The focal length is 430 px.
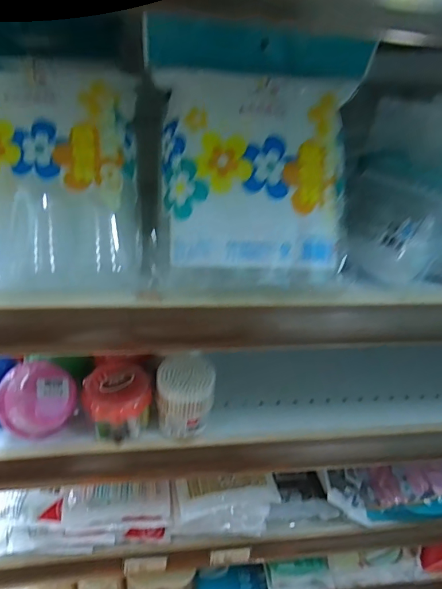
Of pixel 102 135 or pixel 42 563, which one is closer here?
pixel 102 135

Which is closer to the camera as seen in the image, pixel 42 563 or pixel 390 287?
pixel 390 287

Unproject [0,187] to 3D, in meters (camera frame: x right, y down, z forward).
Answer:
(-0.174, -0.084, 0.336)

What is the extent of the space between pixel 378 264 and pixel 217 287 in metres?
0.16

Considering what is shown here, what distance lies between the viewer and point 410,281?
0.41m

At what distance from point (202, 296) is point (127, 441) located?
0.21 meters

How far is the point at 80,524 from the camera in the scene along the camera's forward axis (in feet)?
1.83

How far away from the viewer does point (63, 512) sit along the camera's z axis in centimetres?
56.3

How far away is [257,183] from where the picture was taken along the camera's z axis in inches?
13.74

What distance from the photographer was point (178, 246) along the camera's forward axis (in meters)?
0.35

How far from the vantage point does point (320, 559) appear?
791 millimetres

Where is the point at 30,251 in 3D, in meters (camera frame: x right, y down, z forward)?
(-0.154, -0.035, 0.344)

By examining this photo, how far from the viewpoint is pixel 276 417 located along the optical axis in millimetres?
546

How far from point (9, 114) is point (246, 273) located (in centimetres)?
23.2

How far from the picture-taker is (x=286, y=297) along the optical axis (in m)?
0.38

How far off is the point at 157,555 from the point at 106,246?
483 millimetres

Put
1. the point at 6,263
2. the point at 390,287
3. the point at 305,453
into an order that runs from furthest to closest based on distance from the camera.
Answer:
the point at 305,453, the point at 390,287, the point at 6,263

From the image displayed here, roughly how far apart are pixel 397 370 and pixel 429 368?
5.1cm

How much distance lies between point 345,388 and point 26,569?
507mm

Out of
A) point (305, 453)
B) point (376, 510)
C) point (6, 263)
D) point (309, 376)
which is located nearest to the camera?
point (6, 263)

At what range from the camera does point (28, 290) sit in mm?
344

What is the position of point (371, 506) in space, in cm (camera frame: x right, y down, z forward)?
(24.4, 34.5, 69.2)

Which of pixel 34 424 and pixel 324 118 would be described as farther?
pixel 34 424
